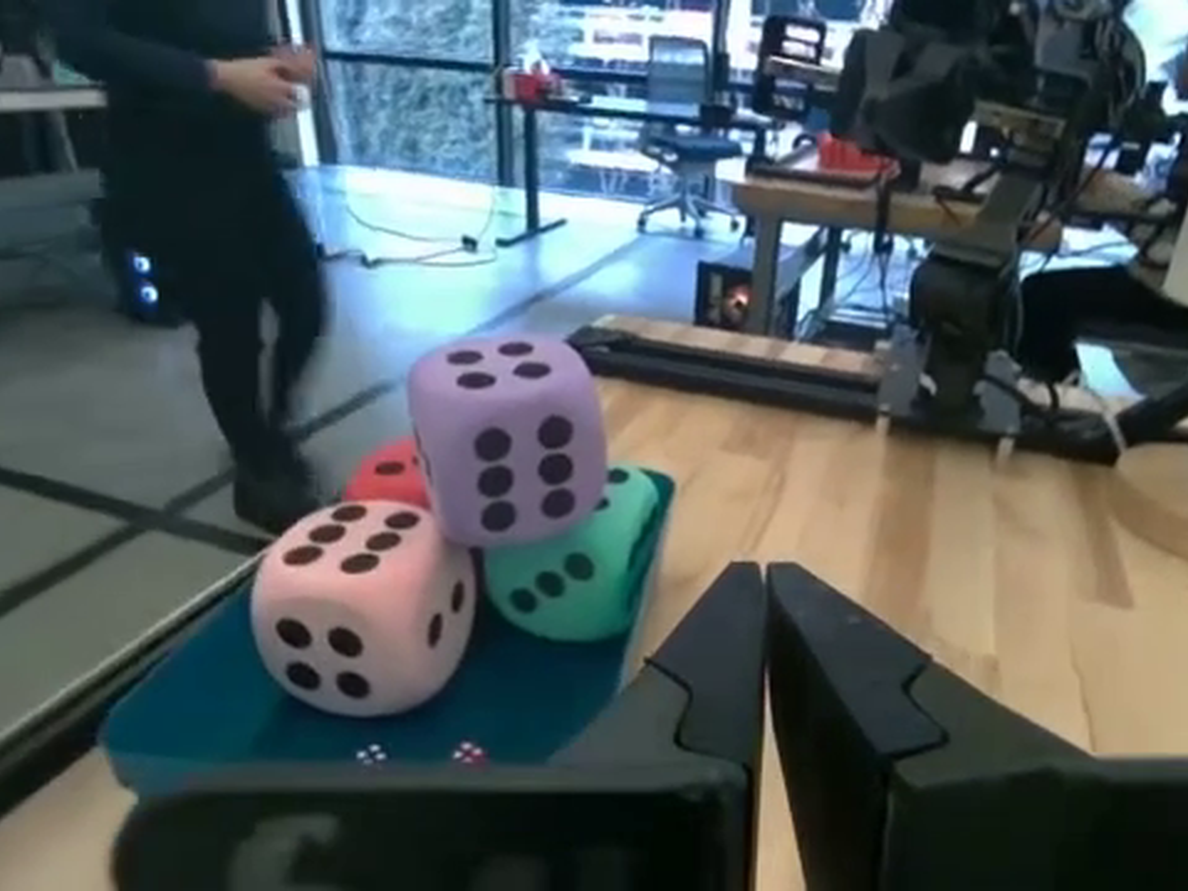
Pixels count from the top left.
Q1. If the pink die at (365, 595) slides left in the image, does the sideways gap between it and the turquoise die at (563, 580) get smaller?
A1. no

Q2. Measuring sideways from the pink die at (365, 595), which edge of the frame, left or right, could a ruler reach only in the longest distance?
A2. right

Q3. From the middle of the image, which direction, left or right, should a sideways sweep go so that it meets the red die at (387, 481) on its way to the border?
A3. left

